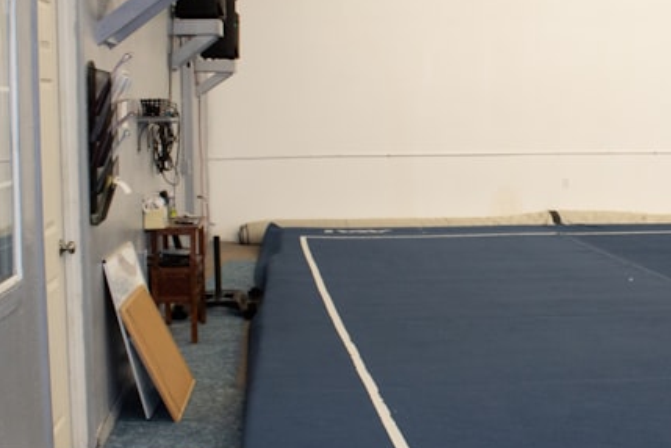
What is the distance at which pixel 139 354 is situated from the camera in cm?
545

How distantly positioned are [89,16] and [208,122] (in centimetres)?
678

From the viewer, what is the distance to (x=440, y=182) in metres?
12.1

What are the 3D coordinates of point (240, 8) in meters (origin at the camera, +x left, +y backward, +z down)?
(0.98, -11.76, -2.23)

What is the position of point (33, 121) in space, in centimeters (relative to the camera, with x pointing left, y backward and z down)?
(100, -388, -35)

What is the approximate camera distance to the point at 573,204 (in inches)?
480

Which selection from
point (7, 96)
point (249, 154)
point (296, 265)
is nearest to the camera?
point (7, 96)

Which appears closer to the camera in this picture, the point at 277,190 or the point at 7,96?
the point at 7,96

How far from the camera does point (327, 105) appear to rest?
39.1ft

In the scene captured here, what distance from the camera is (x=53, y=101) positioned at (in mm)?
4618

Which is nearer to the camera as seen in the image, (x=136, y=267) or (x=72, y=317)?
(x=72, y=317)

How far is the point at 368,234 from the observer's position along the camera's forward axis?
35.7ft

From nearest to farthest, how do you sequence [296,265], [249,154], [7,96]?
1. [7,96]
2. [296,265]
3. [249,154]

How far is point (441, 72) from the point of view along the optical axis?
12.0 metres

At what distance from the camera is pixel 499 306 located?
690cm

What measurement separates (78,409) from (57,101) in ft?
4.12

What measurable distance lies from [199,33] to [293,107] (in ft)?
14.0

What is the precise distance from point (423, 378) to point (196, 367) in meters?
1.93

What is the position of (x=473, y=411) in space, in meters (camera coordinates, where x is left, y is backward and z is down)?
(-0.56, -4.54, 0.76)

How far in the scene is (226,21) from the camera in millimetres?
9378

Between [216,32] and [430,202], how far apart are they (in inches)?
198

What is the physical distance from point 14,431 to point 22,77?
3.71 feet

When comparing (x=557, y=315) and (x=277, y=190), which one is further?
(x=277, y=190)
